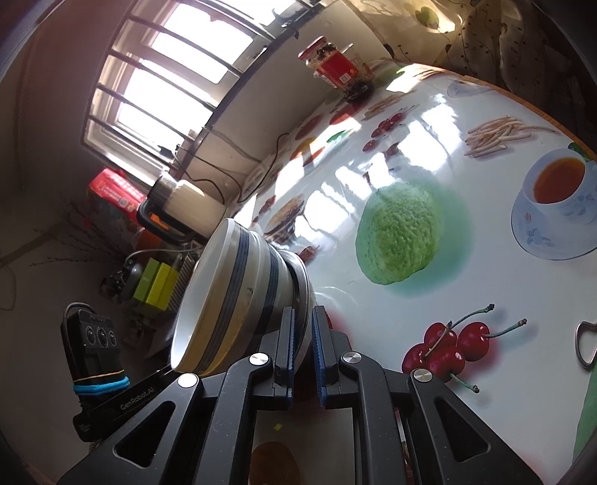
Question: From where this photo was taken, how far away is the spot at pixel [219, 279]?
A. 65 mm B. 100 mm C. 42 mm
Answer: B.

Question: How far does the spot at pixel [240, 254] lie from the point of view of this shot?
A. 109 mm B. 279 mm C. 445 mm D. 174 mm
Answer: A.

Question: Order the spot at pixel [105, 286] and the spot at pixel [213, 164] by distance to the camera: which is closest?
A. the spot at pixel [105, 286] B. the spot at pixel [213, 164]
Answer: B.

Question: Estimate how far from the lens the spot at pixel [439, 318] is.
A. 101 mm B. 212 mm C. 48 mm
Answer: A.

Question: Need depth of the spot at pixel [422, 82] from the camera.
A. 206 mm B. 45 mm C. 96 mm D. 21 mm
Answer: A.

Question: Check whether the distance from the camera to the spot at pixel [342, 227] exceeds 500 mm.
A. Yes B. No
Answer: B.

